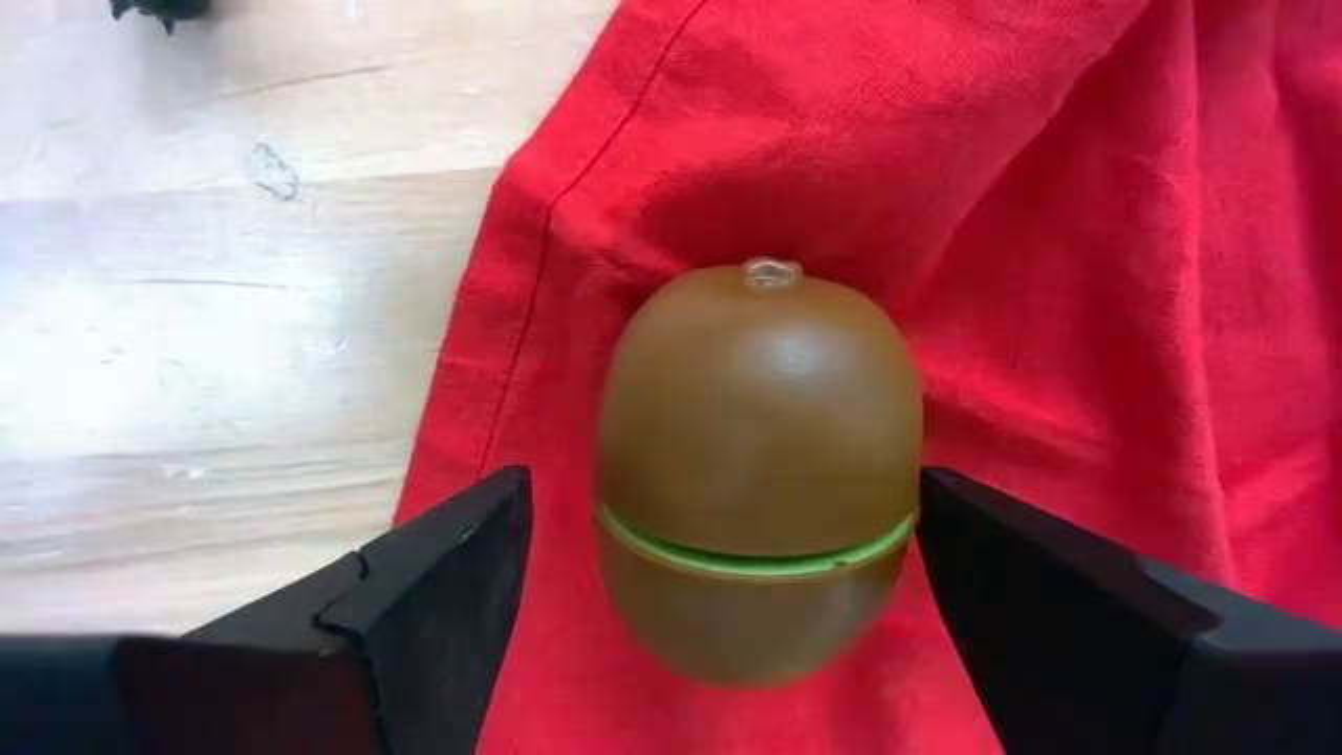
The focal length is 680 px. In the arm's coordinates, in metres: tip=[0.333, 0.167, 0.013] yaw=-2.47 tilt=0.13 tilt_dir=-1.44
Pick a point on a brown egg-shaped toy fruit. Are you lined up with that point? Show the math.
Brown egg-shaped toy fruit: pixel (762, 405)
Spot straight below the gripper: (738, 502)
Gap right in the image ≈ 0.000 m
Gap up in the image ≈ 0.021 m
Image right, in the arm's axes = (cos(yaw), sin(yaw)) = (cos(-2.47), sin(-2.47)) = (-0.783, -0.622)
Image up, in the arm's axes = (-sin(yaw), cos(yaw)) = (0.622, -0.783)
Move = gap right · image right + gap up · image up = 0.000 · (-0.783, -0.622) + 0.021 · (0.622, -0.783) = (0.013, -0.016) m
Goal = tip + move = (0.333, 0.167) + (0.013, -0.016) = (0.346, 0.151) m
Distance to move = √(0.013² + (-0.016)²) = 0.021 m
Lined up (within 0.02 m)? 0.021 ≥ 0.02, so no
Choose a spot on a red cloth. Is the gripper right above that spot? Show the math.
Red cloth: pixel (1045, 166)
Spot straight below the gripper: (738, 502)
Gap right in the image ≈ 0.052 m
Gap up in the image ≈ 0.053 m
Image right, in the arm's axes = (cos(yaw), sin(yaw)) = (cos(-2.47), sin(-2.47)) = (-0.783, -0.622)
Image up, in the arm's axes = (-sin(yaw), cos(yaw)) = (0.622, -0.783)
Move = gap right · image right + gap up · image up = 0.052 · (-0.783, -0.622) + 0.053 · (0.622, -0.783) = (-0.008, -0.074) m
Goal = tip + move = (0.333, 0.167) + (-0.008, -0.074) = (0.325, 0.093) m
Distance to move = √((-0.008)² + (-0.074)²) = 0.074 m
Lined up (within 0.02 m)? 0.074 ≥ 0.02, so no
